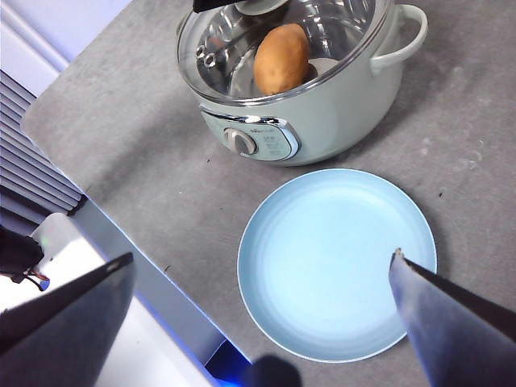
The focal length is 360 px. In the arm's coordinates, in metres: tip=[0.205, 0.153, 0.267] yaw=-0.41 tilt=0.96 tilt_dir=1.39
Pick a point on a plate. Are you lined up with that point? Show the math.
Plate: pixel (319, 241)
Spot straight below the gripper: (343, 357)
Gap right in the picture ≈ -0.014 m
Gap up in the picture ≈ 0.117 m
Picture right, in the arm's axes = (cos(yaw), sin(yaw)) = (cos(-0.41), sin(-0.41)) = (0.917, -0.399)
Picture up, in the arm's axes = (-sin(yaw), cos(yaw)) = (0.399, 0.917)
Move = gap right * picture right + gap up * picture up = -0.014 * (0.917, -0.399) + 0.117 * (0.399, 0.917) = (0.034, 0.113) m
Target = tip + move = (0.205, 0.153) + (0.034, 0.113) = (0.239, 0.266) m
Distance to move = sqrt(0.034^2 + 0.113^2) = 0.118 m
Lined up (within 0.02 m)? 0.118 >= 0.02, so no
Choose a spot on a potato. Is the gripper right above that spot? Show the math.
Potato: pixel (282, 54)
Spot straight below the gripper: (343, 357)
Gap right in the picture ≈ -0.025 m
Gap up in the picture ≈ 0.300 m
Picture right, in the arm's axes = (cos(yaw), sin(yaw)) = (cos(-0.41), sin(-0.41)) = (0.917, -0.399)
Picture up, in the arm's axes = (-sin(yaw), cos(yaw)) = (0.399, 0.917)
Move = gap right * picture right + gap up * picture up = -0.025 * (0.917, -0.399) + 0.300 * (0.399, 0.917) = (0.097, 0.285) m
Target = tip + move = (0.205, 0.153) + (0.097, 0.285) = (0.302, 0.438) m
Distance to move = sqrt(0.097^2 + 0.285^2) = 0.301 m
Lined up (within 0.02 m)? 0.301 >= 0.02, so no
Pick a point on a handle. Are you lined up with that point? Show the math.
Handle: pixel (379, 62)
Spot straight below the gripper: (343, 357)
Gap right in the picture ≈ 0.071 m
Gap up in the picture ≈ 0.234 m
Picture right, in the arm's axes = (cos(yaw), sin(yaw)) = (cos(-0.41), sin(-0.41)) = (0.917, -0.399)
Picture up, in the arm's axes = (-sin(yaw), cos(yaw)) = (0.399, 0.917)
Move = gap right * picture right + gap up * picture up = 0.071 * (0.917, -0.399) + 0.234 * (0.399, 0.917) = (0.158, 0.186) m
Target = tip + move = (0.205, 0.153) + (0.158, 0.186) = (0.363, 0.339) m
Distance to move = sqrt(0.158^2 + 0.186^2) = 0.244 m
Lined up (within 0.02 m)? 0.244 >= 0.02, so no
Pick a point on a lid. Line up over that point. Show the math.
Lid: pixel (219, 39)
Spot straight below the gripper: (343, 357)
Gap right in the picture ≈ -0.106 m
Gap up in the picture ≈ 0.360 m
Picture right, in the arm's axes = (cos(yaw), sin(yaw)) = (cos(-0.41), sin(-0.41)) = (0.917, -0.399)
Picture up, in the arm's axes = (-sin(yaw), cos(yaw)) = (0.399, 0.917)
Move = gap right * picture right + gap up * picture up = -0.106 * (0.917, -0.399) + 0.360 * (0.399, 0.917) = (0.046, 0.372) m
Target = tip + move = (0.205, 0.153) + (0.046, 0.372) = (0.251, 0.525) m
Distance to move = sqrt(0.046^2 + 0.372^2) = 0.375 m
Already lined up (within 0.02 m)? 0.375 >= 0.02, so no
